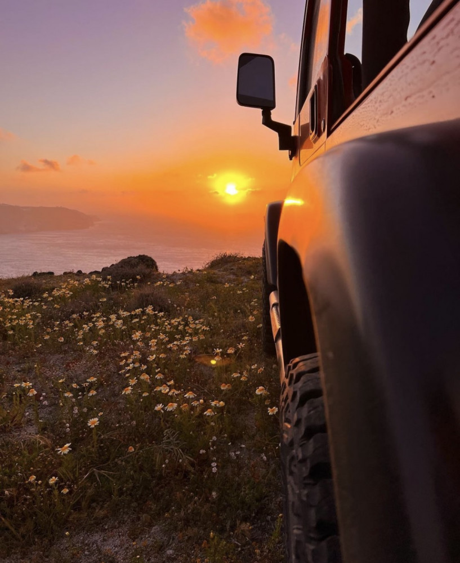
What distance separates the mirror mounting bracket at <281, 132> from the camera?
6 ft.
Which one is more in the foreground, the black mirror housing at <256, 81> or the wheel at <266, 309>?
That's the black mirror housing.
